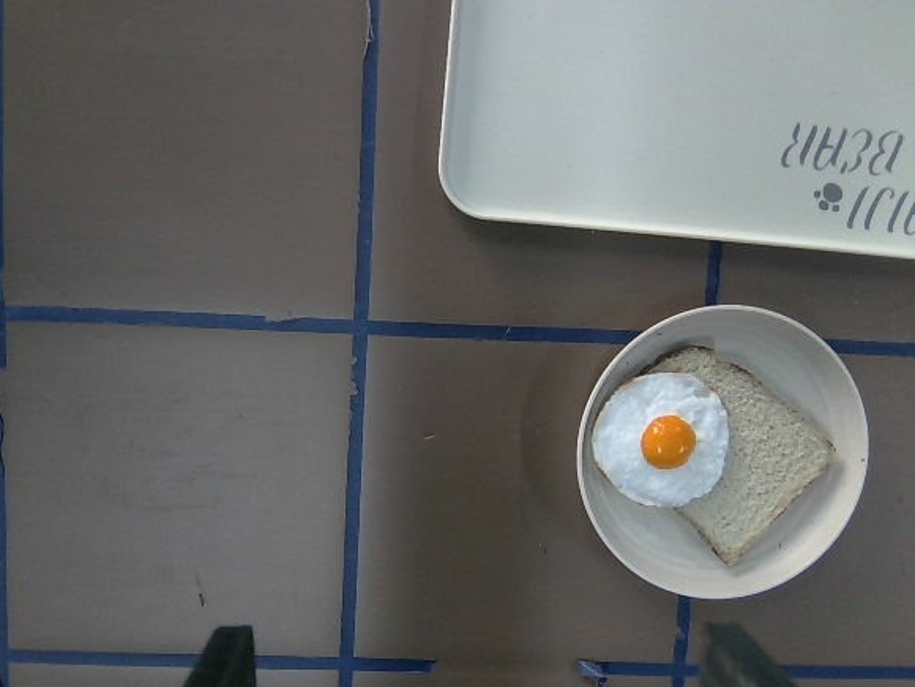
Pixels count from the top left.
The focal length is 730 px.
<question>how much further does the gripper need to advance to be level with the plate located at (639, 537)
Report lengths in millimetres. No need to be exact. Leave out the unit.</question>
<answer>340</answer>
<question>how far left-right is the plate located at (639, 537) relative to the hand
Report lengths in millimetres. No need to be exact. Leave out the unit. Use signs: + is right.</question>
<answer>144</answer>
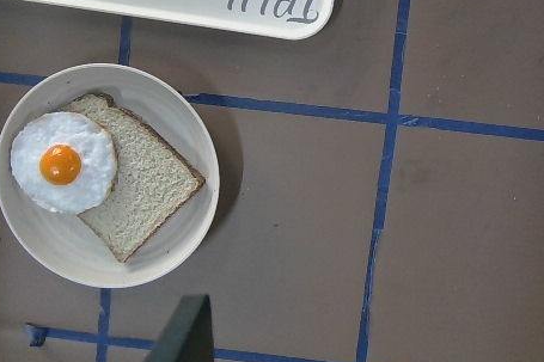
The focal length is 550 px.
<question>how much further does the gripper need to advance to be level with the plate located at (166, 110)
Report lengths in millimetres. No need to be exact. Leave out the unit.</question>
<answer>337</answer>
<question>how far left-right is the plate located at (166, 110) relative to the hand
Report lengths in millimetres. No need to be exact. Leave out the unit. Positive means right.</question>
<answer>-164</answer>
